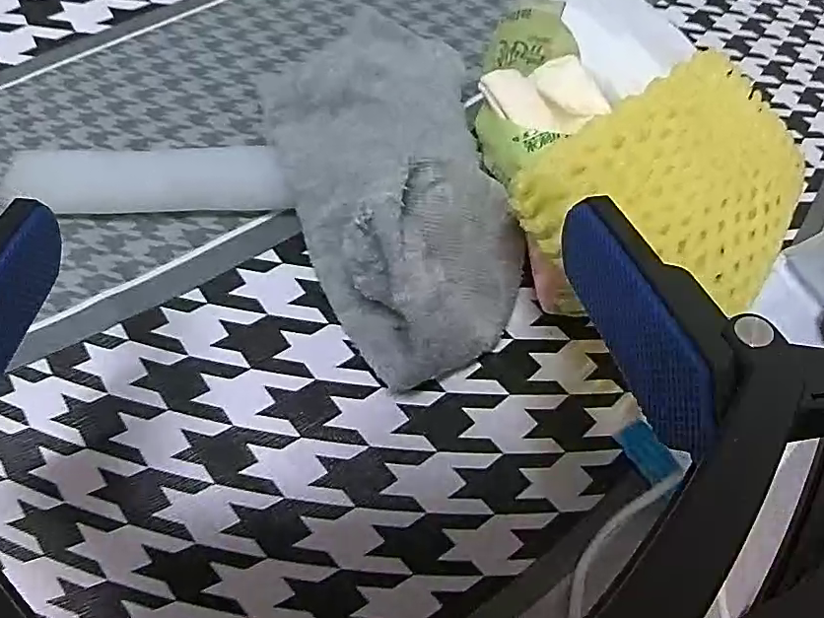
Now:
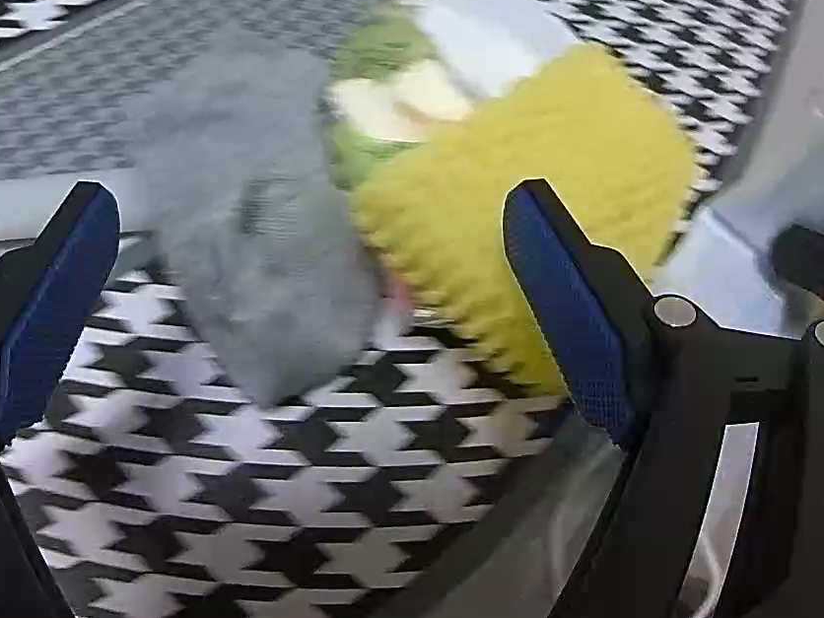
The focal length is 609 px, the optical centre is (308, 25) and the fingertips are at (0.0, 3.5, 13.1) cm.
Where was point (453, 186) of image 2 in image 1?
[604, 177]
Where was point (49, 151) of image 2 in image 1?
[178, 125]
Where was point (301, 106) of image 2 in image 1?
[438, 94]
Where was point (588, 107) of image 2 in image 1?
[712, 111]
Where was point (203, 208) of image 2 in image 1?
[346, 188]
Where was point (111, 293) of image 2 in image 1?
[244, 271]
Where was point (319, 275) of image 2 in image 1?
[466, 260]
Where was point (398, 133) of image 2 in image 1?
[543, 124]
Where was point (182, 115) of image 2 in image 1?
[320, 96]
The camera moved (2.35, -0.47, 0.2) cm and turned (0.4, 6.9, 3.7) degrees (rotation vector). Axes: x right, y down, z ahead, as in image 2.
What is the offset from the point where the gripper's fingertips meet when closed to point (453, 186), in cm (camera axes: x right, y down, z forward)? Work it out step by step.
In image 1: (604, 177)
Lens distortion: too large to triangulate
Depth ≈ 13.3 cm
Right of the camera ≈ 3.3 cm
Down from the camera ≈ 3.7 cm
Offset = (right, down, depth) - fingertips = (3.3, 3.7, 13.3) - (0.0, 3.5, 13.1) = (3.3, 0.2, 0.2) cm
Is that point where the fingertips would close? maybe
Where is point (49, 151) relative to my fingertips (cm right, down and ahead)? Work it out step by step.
In image 1: (178, 125)
Lens distortion: too large to triangulate
Depth ≈ 19.7 cm
Right of the camera ≈ -9.1 cm
Down from the camera ≈ 4.4 cm
Offset = (right, down, depth) - fingertips = (-9.1, 4.4, 19.7) - (0.0, 3.5, 13.1) = (-9.1, 0.9, 6.6) cm
Is that point where the fingertips would close? no
